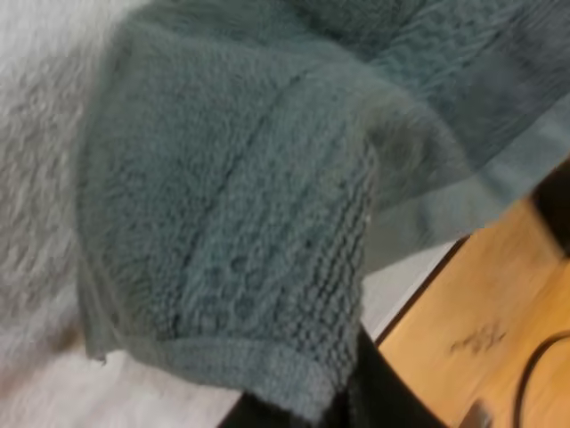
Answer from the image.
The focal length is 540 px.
nearest pick (the spot at pixel (461, 263), the spot at pixel (48, 74)): The spot at pixel (48, 74).
the spot at pixel (52, 327) observed depth: 28.0 centimeters.
the spot at pixel (28, 161) depth (from camera): 28.3 centimeters.
the spot at pixel (527, 323) compared to the spot at pixel (93, 349), nearer: The spot at pixel (93, 349).
